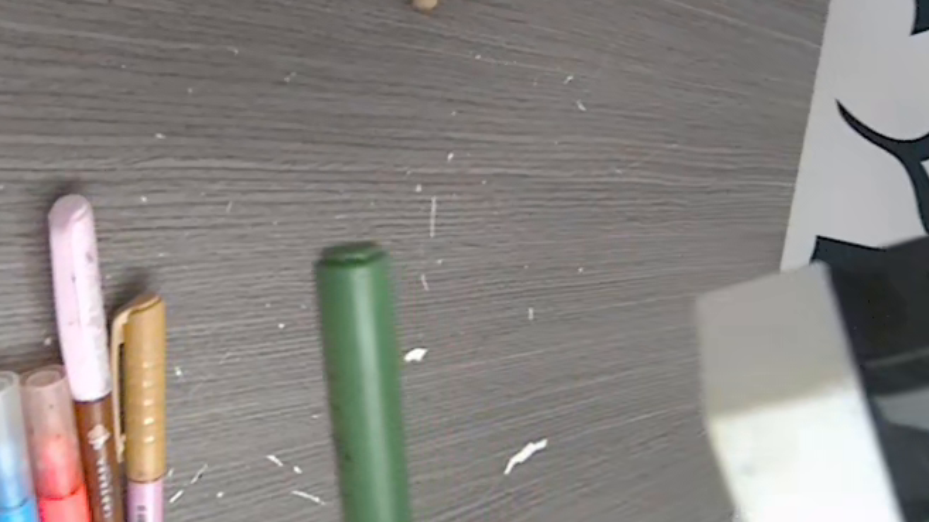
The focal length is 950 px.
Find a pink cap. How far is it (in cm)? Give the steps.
Pixel: (77, 236)
Edges: (66, 196), (92, 401)
Apparent size = √((92 − 66)² + (401 − 196)²) = 207 px
Real size ≈ 6.0 cm
Depth = focal length × real size / apparent size = 950 × 6.0 / 207 = 27.5 cm
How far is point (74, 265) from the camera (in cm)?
27.8
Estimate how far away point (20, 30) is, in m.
0.27
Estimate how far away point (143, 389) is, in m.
0.31
